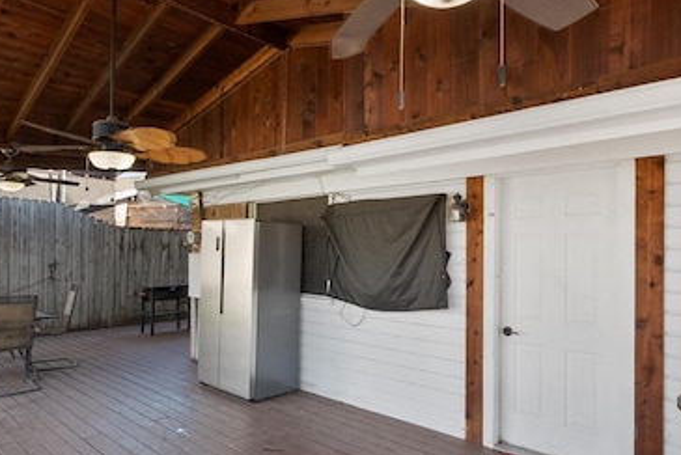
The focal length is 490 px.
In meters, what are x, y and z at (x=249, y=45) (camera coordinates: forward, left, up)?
(5.28, 0.96, 1.88)

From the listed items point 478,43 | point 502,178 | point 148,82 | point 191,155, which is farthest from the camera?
point 148,82

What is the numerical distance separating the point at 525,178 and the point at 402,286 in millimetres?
1330

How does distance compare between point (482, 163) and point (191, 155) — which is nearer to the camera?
point (482, 163)

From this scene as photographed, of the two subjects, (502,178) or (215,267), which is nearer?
(502,178)

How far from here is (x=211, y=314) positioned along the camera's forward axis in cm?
526

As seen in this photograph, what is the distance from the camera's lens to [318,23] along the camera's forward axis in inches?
186

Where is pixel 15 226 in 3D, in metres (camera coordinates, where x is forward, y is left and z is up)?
(8.32, 5.53, 0.00)

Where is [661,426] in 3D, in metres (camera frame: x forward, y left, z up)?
(2.97, -1.94, -1.21)

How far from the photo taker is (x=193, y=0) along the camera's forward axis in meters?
4.31

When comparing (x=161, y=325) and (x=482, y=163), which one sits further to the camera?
(x=161, y=325)

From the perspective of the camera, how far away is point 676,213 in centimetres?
301

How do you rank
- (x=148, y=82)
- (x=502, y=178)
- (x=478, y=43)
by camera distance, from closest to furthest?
1. (x=478, y=43)
2. (x=502, y=178)
3. (x=148, y=82)

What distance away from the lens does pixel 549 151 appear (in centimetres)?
323

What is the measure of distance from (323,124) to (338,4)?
1010 millimetres

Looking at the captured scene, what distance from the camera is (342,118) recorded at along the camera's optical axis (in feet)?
14.6

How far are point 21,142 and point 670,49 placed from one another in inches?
287

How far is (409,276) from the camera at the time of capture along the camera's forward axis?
4.24m

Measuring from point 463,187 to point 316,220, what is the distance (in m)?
1.71

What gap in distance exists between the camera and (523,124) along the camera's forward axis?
2.97 metres

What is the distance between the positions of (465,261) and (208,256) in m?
2.81

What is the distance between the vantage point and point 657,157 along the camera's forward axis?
3.07 meters

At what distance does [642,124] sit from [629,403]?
172 centimetres
